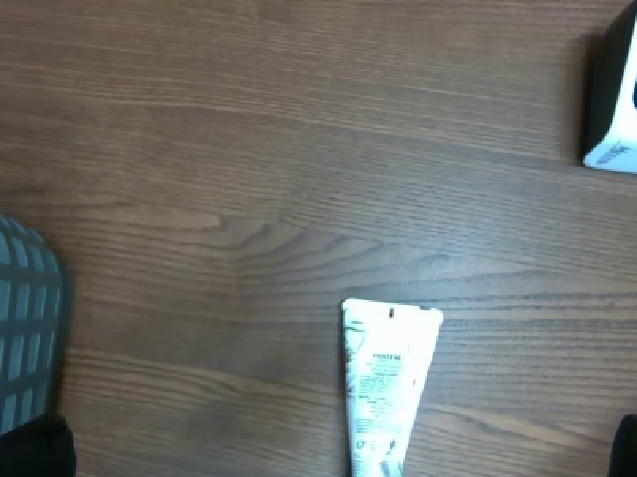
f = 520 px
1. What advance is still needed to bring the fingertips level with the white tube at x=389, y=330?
10.2in
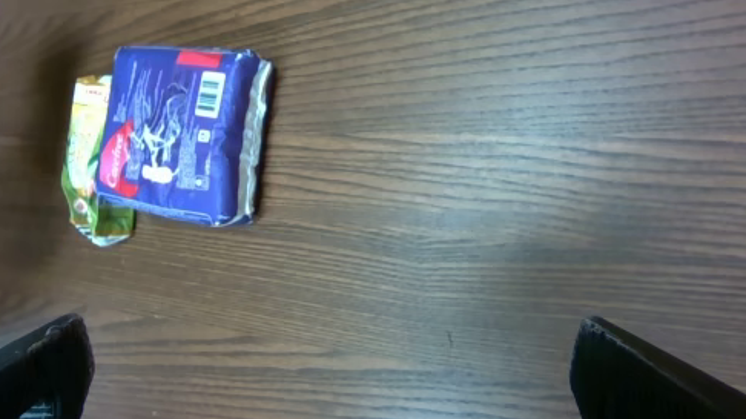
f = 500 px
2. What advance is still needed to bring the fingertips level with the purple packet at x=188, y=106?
10.9in
